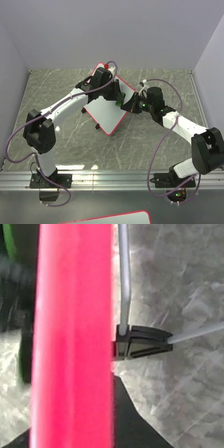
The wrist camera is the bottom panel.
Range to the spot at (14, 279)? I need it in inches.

3.9 inches

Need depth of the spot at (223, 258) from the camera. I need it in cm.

29.1 centimetres

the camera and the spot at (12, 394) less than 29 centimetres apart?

No

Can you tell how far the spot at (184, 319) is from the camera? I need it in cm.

31.3 centimetres

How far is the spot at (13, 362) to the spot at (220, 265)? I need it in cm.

28.0 centimetres

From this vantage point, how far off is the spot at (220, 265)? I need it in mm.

293 millimetres

